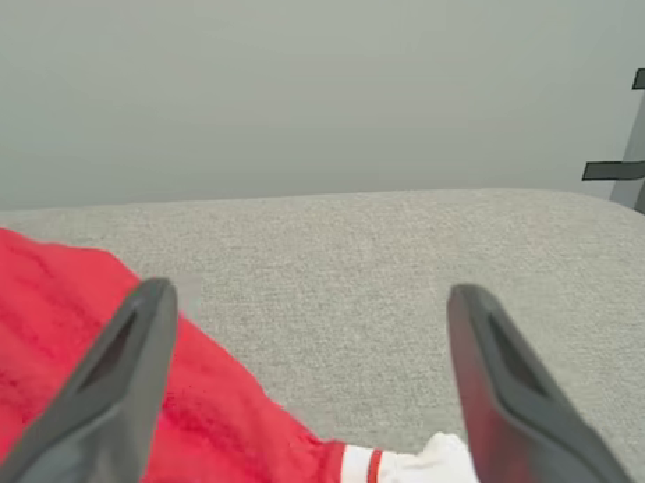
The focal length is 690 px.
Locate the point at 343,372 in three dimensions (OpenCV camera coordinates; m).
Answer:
(0.008, 0.053, 0.278)

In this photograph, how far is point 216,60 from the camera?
52.6cm

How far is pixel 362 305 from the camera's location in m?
0.318

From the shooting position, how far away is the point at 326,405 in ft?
0.861

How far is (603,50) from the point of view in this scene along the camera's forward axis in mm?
568

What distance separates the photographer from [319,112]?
560 mm

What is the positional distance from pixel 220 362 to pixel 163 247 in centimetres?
11.0

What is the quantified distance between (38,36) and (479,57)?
34.3 centimetres

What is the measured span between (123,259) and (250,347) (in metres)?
0.092

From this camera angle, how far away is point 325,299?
0.320m

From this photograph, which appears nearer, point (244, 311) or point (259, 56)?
point (244, 311)

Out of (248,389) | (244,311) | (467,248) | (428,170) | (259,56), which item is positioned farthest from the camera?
(428,170)

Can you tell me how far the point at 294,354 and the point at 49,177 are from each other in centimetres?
36.7

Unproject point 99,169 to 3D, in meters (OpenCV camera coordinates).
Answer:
(-0.187, -0.061, 0.563)

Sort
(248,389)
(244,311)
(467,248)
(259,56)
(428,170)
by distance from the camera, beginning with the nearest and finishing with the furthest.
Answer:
1. (248,389)
2. (244,311)
3. (467,248)
4. (259,56)
5. (428,170)

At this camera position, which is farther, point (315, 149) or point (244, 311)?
point (315, 149)

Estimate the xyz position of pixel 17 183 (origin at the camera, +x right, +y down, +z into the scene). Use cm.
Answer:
(-25.7, -4.9, 56.1)

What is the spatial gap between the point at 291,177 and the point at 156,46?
0.514ft

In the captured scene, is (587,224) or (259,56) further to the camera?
(259,56)

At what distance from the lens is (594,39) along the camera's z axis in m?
0.560

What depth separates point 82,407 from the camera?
81 mm

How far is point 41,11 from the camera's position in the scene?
0.489m

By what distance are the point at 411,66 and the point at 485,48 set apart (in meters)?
0.060
